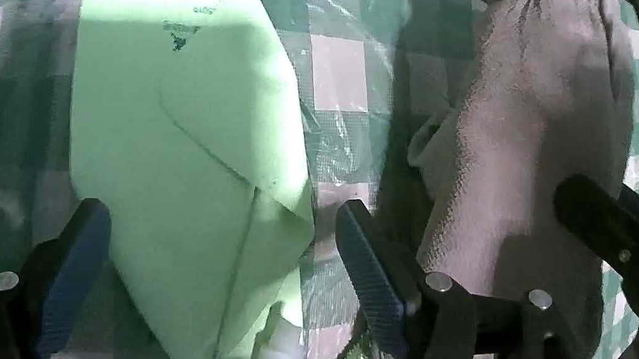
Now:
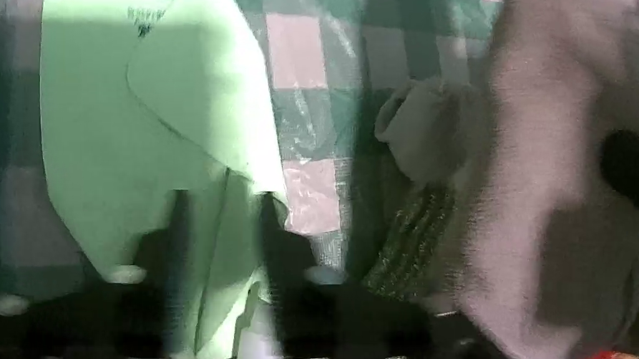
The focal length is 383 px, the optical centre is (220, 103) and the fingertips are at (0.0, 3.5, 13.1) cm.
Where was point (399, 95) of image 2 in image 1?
[433, 121]
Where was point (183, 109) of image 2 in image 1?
[213, 125]
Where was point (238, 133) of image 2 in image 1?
[265, 152]
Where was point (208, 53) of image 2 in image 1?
[241, 71]
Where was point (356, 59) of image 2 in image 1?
[396, 84]
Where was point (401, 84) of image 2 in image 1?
[439, 111]
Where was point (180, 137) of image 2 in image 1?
[209, 153]
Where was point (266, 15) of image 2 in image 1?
[312, 36]
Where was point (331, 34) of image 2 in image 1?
[375, 58]
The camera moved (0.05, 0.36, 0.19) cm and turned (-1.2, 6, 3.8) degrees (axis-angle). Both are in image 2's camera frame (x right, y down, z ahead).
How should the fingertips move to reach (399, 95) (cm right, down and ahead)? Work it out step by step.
Match in image 1: (433, 121)
Lens distortion: too large to triangulate
Estimated depth ≈ 17.7 cm
Right of the camera ≈ 8.9 cm
Down from the camera ≈ -0.4 cm
Offset = (right, down, depth) - fingertips = (8.9, -0.4, 17.7) - (0.0, 3.5, 13.1) = (8.9, -3.9, 4.6) cm
Between the fingers? no
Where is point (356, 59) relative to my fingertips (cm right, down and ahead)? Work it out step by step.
Match in image 1: (396, 84)
Lens distortion: too large to triangulate
Estimated depth ≈ 18.4 cm
Right of the camera ≈ 6.8 cm
Down from the camera ≈ -2.2 cm
Offset = (right, down, depth) - fingertips = (6.8, -2.2, 18.4) - (0.0, 3.5, 13.1) = (6.8, -5.7, 5.3) cm
Between the fingers? no
